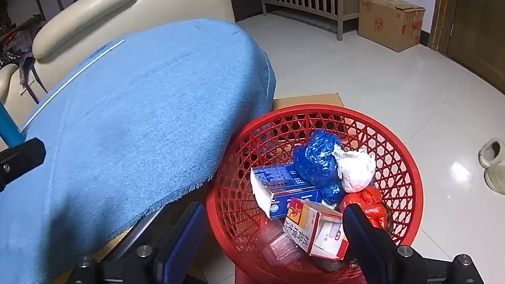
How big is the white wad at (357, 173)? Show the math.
Real size ≈ 4.9 cm
Opposite edges: (352, 150), (362, 190)
Size in pixels = √((362 − 352)² + (190 − 150)²) = 41 px
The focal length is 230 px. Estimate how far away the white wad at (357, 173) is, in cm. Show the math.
Distance = focal length × real size ÷ size in pixels = 230 × 4.9 ÷ 41 = 27.5 cm
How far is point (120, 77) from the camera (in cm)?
39.4
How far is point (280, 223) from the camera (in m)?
0.310
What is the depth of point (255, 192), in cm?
30.9
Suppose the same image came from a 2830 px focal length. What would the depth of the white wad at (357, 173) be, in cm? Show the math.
Distance = focal length × real size ÷ size in pixels = 2830 × 4.9 ÷ 41 = 338.2 cm
